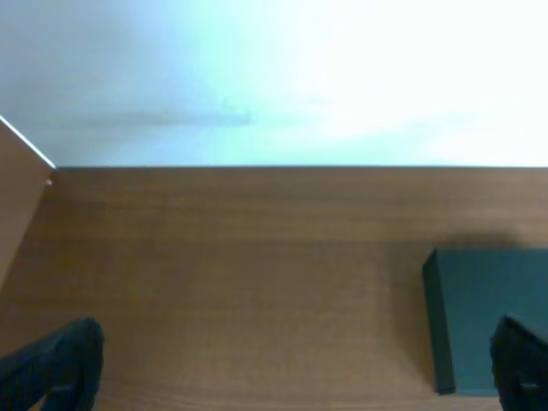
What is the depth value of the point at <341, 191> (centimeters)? 66.2 cm, roughly.
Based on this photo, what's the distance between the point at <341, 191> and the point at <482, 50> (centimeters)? roughly 31.1 cm
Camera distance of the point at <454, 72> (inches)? I'd estimate 18.7 in.
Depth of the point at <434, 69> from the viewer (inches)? Looks like 18.6 in.
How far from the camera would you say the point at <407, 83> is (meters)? Somewhere near 0.501 m.
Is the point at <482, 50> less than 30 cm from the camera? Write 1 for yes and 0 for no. 0
